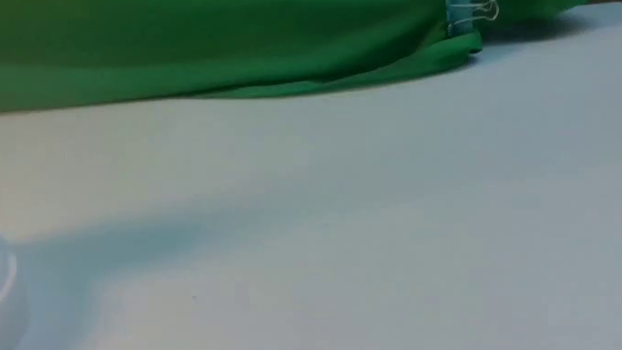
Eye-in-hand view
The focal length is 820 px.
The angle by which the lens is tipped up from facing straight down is 62 degrees.
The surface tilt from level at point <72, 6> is 89 degrees.
